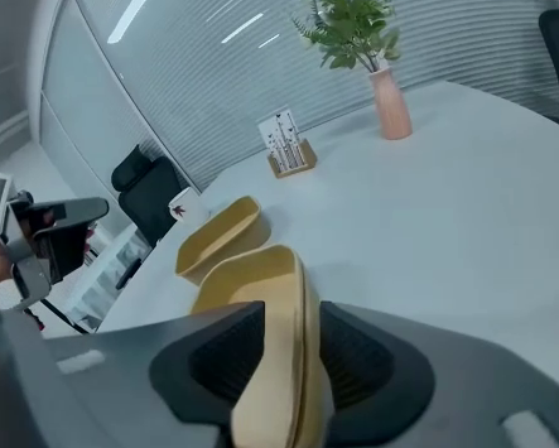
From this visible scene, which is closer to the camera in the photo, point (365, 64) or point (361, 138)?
point (365, 64)

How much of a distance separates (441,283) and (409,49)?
714 millimetres

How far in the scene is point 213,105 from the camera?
710 mm

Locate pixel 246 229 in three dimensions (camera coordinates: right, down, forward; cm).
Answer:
(-4.6, 0.7, 26.4)

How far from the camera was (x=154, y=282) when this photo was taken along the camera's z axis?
15.71 inches

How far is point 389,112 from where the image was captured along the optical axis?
10.85 inches

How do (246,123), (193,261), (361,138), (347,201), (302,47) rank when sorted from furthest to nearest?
(246,123)
(302,47)
(361,138)
(193,261)
(347,201)

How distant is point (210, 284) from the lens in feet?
0.634

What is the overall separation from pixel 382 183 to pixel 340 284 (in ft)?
0.515

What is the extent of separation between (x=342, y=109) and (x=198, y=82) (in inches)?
23.66

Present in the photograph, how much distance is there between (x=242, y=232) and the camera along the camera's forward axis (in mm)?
261

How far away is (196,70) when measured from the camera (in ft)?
2.003

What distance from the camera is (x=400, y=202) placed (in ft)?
0.655

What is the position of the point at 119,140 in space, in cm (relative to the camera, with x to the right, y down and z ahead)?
(-106.5, -52.3, 98.9)

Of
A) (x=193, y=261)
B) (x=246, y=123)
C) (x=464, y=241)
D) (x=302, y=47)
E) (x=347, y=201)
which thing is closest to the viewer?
(x=464, y=241)

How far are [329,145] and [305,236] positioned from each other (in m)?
0.301

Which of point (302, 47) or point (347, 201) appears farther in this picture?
point (302, 47)

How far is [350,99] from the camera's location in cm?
56.5

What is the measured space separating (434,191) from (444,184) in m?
0.016

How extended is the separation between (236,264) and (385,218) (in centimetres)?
17.0

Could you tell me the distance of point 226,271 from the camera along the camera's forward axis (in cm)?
19.8

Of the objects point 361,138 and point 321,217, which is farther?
point 361,138

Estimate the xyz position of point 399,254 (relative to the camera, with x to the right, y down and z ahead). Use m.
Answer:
(0.111, 0.030, 0.159)
